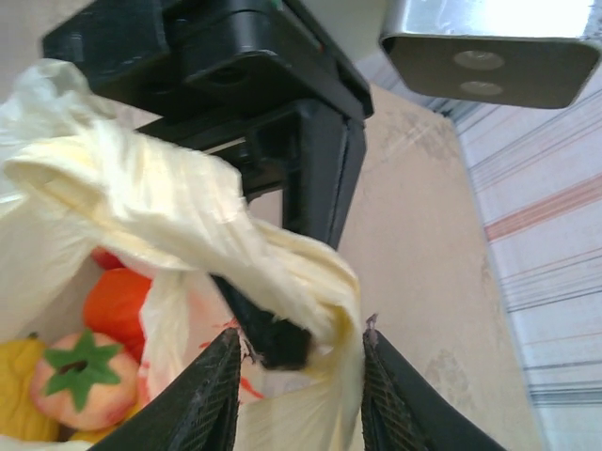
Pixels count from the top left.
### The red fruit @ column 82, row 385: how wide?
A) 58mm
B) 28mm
A

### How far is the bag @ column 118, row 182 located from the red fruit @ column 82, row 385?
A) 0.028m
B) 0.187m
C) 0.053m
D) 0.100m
B

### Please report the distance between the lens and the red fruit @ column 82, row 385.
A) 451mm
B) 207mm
B

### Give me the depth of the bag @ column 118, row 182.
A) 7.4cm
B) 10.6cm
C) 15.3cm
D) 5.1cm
A

